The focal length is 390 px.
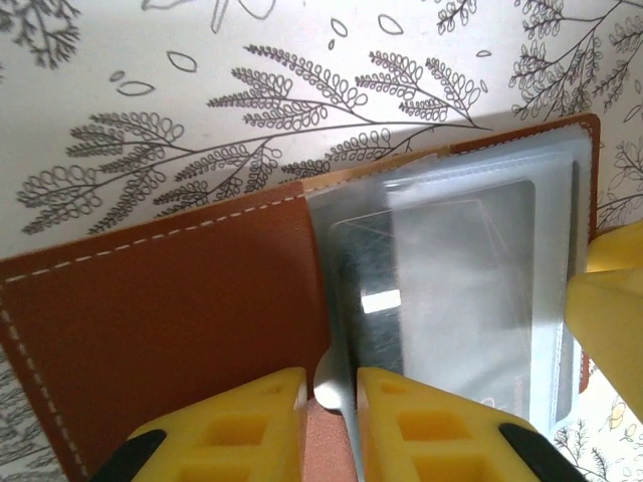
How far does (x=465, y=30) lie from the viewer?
0.10m

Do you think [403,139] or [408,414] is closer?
[408,414]

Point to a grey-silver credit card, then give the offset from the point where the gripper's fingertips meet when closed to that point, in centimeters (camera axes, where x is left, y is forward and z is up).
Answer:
(372, 302), offset (-0.9, 0.0, 2.0)

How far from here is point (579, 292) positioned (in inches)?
4.16

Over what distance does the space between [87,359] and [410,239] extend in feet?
0.23

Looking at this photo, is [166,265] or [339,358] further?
[339,358]

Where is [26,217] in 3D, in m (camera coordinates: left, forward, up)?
(0.055, 0.071, 0.004)

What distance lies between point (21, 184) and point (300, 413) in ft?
0.22

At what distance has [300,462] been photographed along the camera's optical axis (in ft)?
0.26

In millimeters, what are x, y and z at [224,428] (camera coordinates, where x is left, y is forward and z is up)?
(18, 71, -34)

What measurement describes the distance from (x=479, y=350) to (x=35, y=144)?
11.3 cm

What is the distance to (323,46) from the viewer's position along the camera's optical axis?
3.36 inches

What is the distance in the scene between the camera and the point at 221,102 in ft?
0.26

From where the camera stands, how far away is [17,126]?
2.65 inches

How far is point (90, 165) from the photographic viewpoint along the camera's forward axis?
0.240ft

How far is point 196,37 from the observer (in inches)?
2.96

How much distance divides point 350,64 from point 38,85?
6.1 cm
